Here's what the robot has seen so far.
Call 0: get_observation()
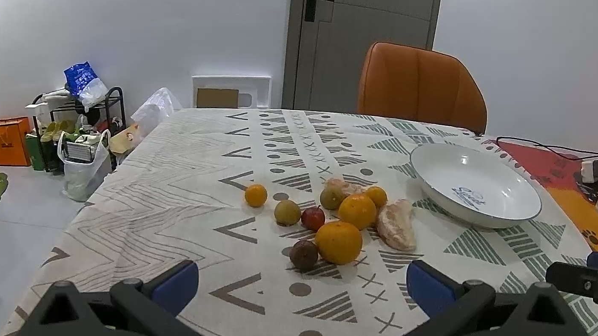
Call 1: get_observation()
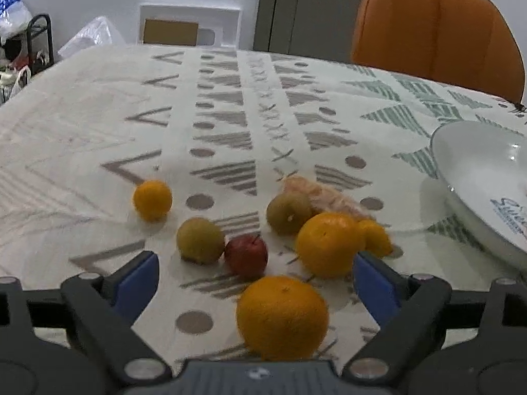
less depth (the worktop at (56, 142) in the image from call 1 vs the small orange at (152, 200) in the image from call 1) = the small orange
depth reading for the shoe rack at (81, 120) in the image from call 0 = 1.525 meters
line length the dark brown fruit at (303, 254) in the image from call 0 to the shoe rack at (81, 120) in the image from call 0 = 1.886 meters
